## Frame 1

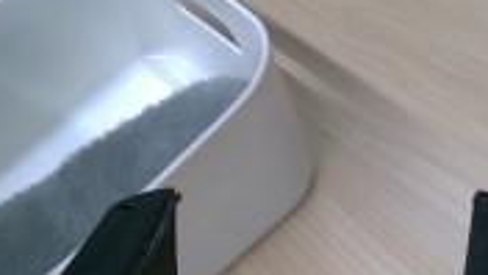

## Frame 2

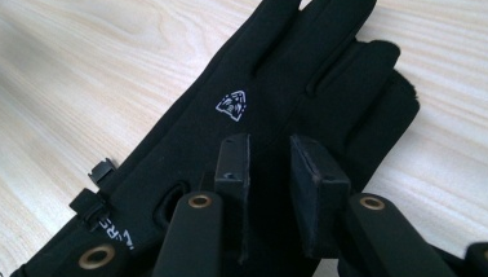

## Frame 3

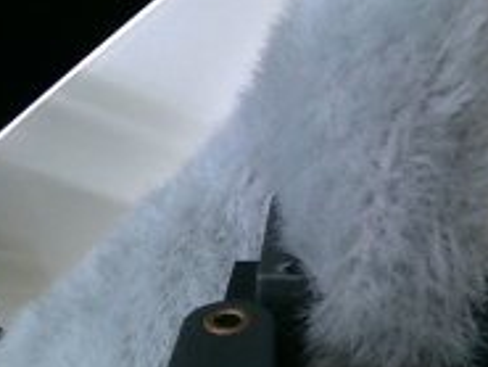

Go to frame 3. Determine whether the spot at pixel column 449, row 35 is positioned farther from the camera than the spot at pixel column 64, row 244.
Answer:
No
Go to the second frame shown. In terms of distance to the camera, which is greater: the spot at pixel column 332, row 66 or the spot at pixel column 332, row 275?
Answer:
The spot at pixel column 332, row 66
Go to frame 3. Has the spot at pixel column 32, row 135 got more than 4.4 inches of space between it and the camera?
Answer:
Yes
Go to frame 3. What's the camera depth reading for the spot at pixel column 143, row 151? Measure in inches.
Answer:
10.6 inches
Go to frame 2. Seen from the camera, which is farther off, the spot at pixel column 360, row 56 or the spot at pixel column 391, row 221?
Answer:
The spot at pixel column 360, row 56
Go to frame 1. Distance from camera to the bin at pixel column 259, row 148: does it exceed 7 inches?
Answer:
Yes
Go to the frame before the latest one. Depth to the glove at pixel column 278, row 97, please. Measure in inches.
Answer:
4.6 inches
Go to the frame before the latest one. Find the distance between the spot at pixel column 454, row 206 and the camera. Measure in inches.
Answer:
4.7 inches
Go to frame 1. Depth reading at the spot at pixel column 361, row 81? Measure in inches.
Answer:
13.7 inches
